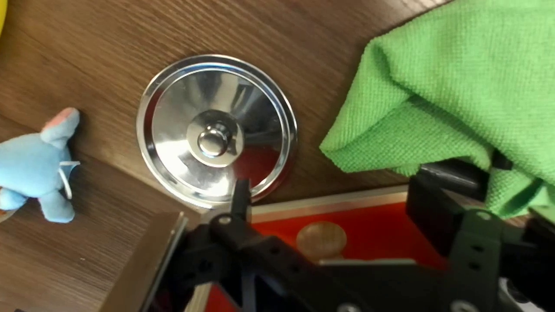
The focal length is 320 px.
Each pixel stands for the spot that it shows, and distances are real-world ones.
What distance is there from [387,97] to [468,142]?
52 mm

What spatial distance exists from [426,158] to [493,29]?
71 millimetres

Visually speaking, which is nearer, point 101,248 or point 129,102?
point 129,102

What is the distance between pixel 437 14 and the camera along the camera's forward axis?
155 mm

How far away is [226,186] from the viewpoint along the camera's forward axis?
0.21 m

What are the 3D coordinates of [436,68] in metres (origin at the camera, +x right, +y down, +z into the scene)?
(0.076, -0.043, 0.153)

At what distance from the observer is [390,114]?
0.18 meters

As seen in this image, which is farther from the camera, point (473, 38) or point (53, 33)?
point (53, 33)

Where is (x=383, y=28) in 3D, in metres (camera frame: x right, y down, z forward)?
(0.056, -0.069, 0.171)

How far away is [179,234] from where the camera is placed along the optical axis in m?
0.11

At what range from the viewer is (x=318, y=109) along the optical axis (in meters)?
0.19

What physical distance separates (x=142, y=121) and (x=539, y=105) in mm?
214

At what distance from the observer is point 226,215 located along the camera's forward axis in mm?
119

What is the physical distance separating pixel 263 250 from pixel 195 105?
12.4 centimetres

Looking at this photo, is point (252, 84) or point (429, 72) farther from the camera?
point (252, 84)

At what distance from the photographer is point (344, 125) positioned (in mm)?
176

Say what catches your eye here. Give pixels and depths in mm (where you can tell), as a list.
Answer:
- round silver metal lid (181, 130): 197 mm
- drawer (377, 227)

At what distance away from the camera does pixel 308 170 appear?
204 millimetres
